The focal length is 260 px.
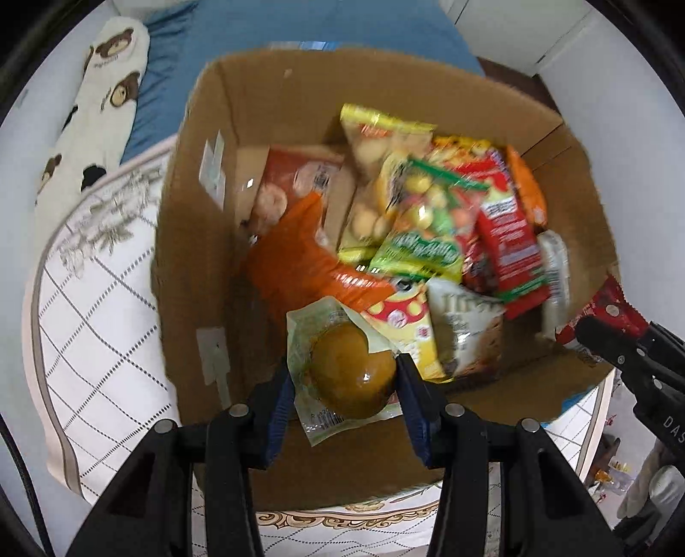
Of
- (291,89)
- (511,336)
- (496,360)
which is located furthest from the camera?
(511,336)

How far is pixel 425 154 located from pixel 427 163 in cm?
3.8

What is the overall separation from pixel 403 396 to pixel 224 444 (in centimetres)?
6.8

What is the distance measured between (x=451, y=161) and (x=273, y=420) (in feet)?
0.755

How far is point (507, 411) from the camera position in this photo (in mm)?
139

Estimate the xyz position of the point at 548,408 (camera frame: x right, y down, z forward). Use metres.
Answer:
(0.139, 0.081, 0.123)

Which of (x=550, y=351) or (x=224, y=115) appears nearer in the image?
(x=224, y=115)

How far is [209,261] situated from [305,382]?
3.54 inches

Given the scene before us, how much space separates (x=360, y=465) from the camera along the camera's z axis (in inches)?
4.39

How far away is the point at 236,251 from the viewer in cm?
19.1

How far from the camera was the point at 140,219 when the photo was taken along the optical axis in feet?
0.572

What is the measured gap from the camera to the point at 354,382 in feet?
0.326

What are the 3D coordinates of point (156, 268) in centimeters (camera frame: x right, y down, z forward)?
(-7.5, -0.9, 8.6)

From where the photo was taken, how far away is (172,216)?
99 mm

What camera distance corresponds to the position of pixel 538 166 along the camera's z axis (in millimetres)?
212

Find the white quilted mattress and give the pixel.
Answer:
(99,309)

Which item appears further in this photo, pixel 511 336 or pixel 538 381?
pixel 511 336

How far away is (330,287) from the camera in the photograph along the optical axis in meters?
0.147

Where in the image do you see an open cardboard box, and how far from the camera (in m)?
[205,239], 0.137 m

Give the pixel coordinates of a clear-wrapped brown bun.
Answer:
(351,372)

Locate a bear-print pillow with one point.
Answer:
[94, 112]
